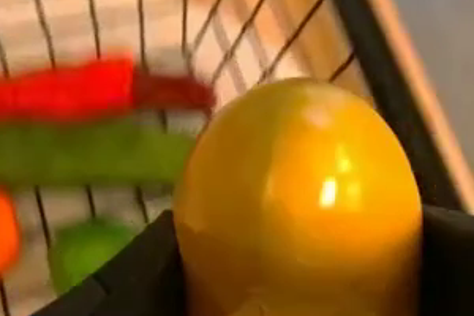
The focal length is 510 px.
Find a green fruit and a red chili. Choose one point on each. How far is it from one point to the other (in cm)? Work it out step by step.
Green fruit: pixel (92, 240), depth ≈ 22.4 cm
Red chili: pixel (92, 90), depth ≈ 24.5 cm
Difference across the image ≈ 6.8 cm
Depth difference = 24.5 − 22.4 = 2.1 cm
Straight-line distance = √(difference across the image² + depth difference²) = √(6.8² + 2.1²) = 7.1 cm
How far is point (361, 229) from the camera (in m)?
0.080
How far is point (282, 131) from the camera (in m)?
0.083
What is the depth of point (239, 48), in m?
0.330
